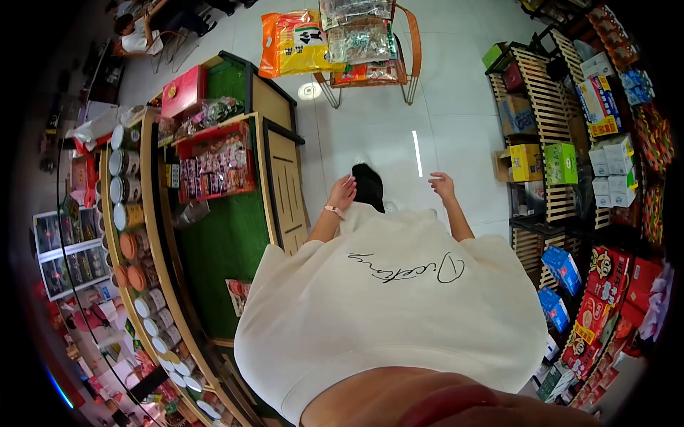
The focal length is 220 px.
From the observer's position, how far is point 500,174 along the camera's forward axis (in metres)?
1.26

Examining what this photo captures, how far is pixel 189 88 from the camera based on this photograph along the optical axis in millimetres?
853

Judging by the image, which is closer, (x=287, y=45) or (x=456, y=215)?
(x=456, y=215)

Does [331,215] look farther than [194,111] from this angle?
No

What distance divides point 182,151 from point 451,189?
115.5 cm

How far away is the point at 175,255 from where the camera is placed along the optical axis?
0.91m

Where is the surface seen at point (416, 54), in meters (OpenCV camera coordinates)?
(0.325, -0.754, 0.786)

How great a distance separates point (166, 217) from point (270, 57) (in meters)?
0.98

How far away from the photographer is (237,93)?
928 mm

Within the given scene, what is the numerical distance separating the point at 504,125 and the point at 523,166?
1.104ft

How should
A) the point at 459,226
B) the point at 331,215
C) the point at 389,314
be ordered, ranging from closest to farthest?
the point at 389,314 → the point at 459,226 → the point at 331,215

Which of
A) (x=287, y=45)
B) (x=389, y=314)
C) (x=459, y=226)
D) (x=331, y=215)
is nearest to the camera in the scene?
(x=389, y=314)

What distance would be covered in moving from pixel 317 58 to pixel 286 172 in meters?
0.65

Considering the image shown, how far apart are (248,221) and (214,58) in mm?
983

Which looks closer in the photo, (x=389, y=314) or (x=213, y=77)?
(x=389, y=314)

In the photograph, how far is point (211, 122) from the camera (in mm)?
826

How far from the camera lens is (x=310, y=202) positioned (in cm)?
150.5

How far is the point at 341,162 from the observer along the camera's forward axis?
141.6cm

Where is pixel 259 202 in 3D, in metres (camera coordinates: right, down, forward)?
(-0.381, -0.052, 0.893)

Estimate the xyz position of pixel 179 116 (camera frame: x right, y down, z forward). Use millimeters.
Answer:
(-936, -544, 856)

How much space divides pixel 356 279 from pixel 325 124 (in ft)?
4.51

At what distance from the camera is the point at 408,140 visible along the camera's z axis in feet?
4.37

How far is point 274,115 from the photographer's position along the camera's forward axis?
1.09m
